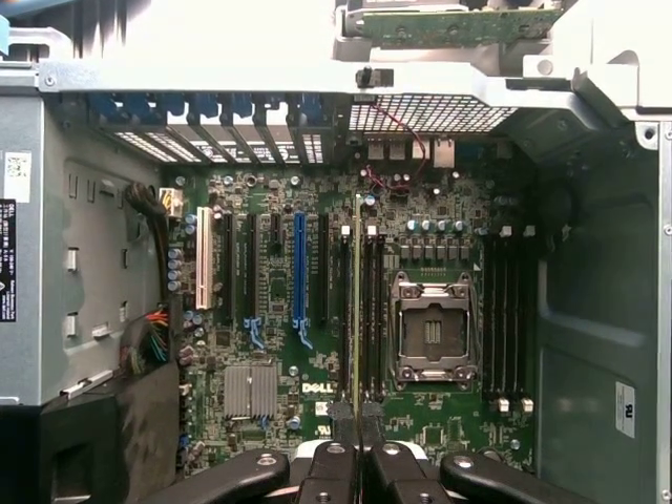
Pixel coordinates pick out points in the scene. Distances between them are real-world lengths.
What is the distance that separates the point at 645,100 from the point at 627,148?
1.28 inches

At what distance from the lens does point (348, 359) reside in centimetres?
36.1

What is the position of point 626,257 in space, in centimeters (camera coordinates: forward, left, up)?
(25.6, -18.3, -0.1)

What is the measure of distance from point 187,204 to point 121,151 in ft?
0.255

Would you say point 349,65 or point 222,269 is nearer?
point 349,65

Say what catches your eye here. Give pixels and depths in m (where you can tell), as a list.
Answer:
- ram (357, 303)
- empty processor socket (432, 339): 0.360 m

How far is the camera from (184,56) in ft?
1.244

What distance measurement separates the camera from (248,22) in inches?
14.93

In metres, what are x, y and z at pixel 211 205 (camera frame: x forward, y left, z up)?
(0.362, 0.108, 0.045)

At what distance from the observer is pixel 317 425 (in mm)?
361

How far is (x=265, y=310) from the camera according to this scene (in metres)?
0.362

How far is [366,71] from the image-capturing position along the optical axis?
0.210 m

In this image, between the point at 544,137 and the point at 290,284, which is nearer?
the point at 544,137

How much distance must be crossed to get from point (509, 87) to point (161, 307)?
0.296m

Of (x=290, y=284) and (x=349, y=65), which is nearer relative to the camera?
(x=349, y=65)

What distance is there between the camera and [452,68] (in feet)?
0.697

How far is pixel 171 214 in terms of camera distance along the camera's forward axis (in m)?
0.342

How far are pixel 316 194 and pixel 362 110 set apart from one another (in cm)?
10.0
